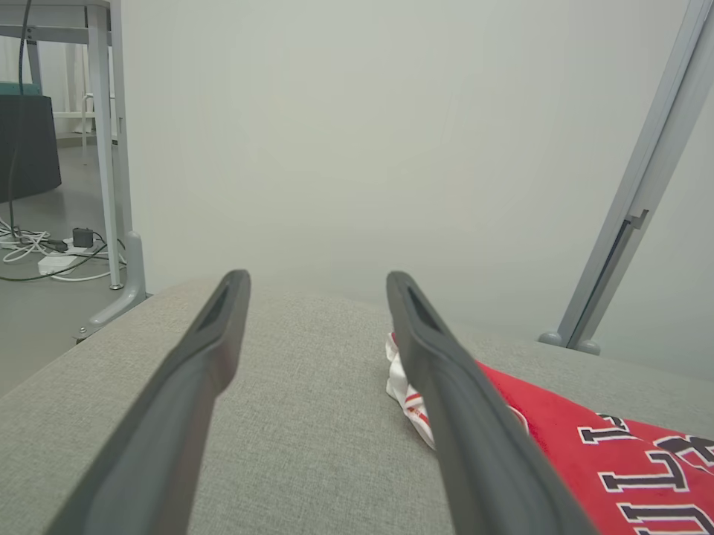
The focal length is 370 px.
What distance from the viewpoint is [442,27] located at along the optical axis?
1.943 ft

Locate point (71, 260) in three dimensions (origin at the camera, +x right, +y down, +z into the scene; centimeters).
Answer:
(-94.8, -2.3, 113.3)

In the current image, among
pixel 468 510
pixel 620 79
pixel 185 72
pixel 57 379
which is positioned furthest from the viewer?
pixel 185 72

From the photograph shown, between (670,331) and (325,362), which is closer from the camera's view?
(325,362)

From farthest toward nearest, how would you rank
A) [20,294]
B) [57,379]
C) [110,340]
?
[20,294] > [110,340] > [57,379]

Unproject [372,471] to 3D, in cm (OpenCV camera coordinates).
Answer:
(1.0, 13.7, 24.9)

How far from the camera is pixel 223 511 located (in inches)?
8.25

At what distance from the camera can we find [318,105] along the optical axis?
2.216 feet

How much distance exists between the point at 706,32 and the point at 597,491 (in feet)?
2.201

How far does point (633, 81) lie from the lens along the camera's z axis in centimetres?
57.2

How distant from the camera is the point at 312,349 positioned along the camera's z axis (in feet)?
1.184

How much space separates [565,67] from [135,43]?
80.9 centimetres

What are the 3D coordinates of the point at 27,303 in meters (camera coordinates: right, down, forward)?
(-0.929, 0.104, 0.949)

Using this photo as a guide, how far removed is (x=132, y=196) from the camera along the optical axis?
84.6cm

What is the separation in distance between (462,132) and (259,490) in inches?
24.25

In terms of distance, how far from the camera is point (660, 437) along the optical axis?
301 mm

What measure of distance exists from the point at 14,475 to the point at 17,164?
5.685 feet

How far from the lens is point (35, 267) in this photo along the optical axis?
110.3cm

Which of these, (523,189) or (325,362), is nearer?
(325,362)

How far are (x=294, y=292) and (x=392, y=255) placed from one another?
32.5cm

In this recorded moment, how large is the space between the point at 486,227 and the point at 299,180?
0.375 m

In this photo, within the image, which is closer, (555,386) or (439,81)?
(555,386)

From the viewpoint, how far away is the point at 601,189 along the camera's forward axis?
639 millimetres
